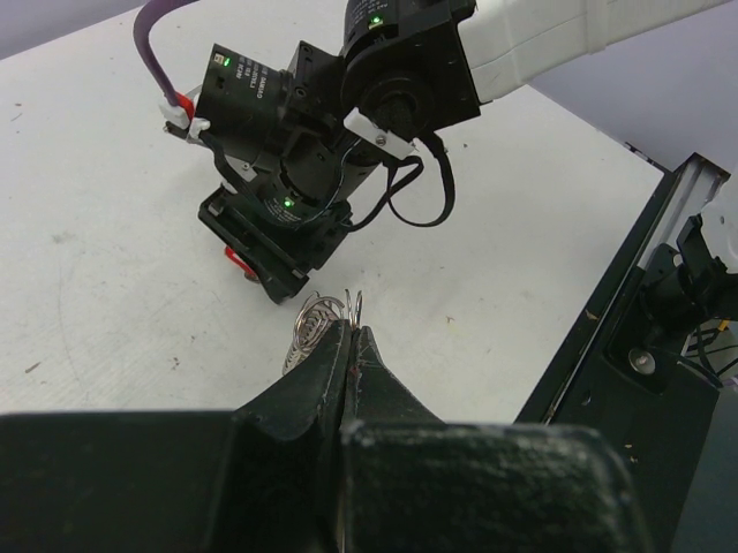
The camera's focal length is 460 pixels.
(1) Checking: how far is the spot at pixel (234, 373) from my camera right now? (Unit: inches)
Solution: approx. 15.8 in
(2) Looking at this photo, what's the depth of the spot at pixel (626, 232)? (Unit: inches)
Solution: approx. 22.6 in
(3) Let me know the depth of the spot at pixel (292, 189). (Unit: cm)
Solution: approx. 29.8 cm
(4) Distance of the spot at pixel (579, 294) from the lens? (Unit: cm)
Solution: approx. 51.1 cm
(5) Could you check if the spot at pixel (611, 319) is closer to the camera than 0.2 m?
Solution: no
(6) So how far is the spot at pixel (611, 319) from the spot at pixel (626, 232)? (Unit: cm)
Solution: approx. 13.9 cm
